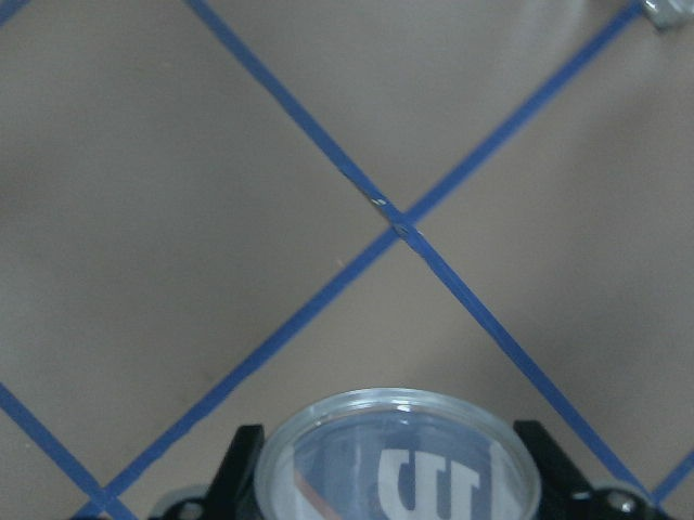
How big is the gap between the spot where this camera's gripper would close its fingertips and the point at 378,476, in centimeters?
5.3

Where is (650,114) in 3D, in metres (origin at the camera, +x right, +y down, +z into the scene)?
(0.203, -0.100, 0.338)

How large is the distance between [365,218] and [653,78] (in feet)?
0.725

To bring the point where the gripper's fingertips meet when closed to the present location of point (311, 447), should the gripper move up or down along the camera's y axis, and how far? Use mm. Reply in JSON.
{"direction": "down", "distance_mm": 21}

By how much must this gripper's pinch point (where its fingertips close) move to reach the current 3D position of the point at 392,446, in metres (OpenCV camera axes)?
(0.006, 0.019, 0.048)

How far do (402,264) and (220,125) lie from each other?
137 millimetres

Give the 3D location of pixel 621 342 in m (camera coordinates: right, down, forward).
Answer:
(0.181, 0.054, 0.332)

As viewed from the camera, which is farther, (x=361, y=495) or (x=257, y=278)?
(x=257, y=278)

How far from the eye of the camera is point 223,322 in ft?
0.965

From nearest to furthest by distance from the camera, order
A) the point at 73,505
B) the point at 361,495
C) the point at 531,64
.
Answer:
1. the point at 361,495
2. the point at 73,505
3. the point at 531,64

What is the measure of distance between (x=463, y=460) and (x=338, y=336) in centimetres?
11.6

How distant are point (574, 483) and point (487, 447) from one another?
98 mm

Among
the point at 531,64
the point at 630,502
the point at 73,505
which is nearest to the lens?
the point at 630,502

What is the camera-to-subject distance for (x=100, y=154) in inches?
11.24

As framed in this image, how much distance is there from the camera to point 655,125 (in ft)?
1.110

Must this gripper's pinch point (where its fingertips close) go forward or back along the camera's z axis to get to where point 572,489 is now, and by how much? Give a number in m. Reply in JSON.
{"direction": "back", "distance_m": 0.047}

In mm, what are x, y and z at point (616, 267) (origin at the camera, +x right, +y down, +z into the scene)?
(177, 3, 333)

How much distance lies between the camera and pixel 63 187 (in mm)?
283

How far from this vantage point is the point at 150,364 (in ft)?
0.946

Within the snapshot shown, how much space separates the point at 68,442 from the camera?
281 mm

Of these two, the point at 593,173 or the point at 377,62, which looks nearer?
the point at 377,62

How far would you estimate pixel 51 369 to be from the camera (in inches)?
11.06

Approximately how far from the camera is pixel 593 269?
0.330 metres

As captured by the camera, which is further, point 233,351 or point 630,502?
point 233,351

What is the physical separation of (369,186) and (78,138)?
0.169 meters

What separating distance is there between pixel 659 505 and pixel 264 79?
37.7 cm

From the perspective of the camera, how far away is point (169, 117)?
0.954 ft
